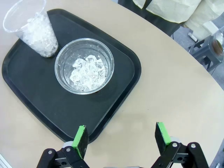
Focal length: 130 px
Q1. What's the z-distance of the surface at (x=59, y=19) from the camera? Tell me briefly.
A1. About 326 mm from the camera.

Q2. Could you estimate how far the shorter cup at (x=84, y=66) is from the camera? Answer in a sentence.
A2. The depth is 295 mm.

Q3. Quick sanity check: the surface at (x=12, y=66) more than 500 mm out from the camera?
A3. No.

Q4. Looking at this photo, what's the depth of the surface at (x=75, y=162)? Tell me briefly.
A4. Roughly 81 mm from the viewpoint.

Q5. From the camera, how far is the surface at (x=110, y=135)? Tell me briefly.
A5. Maybe 268 mm.

Q6. Could you tell me how far apart the shorter cup at (x=84, y=66) and the surface at (x=113, y=40) really are? Tell me briefly.
A6. About 99 mm apart.

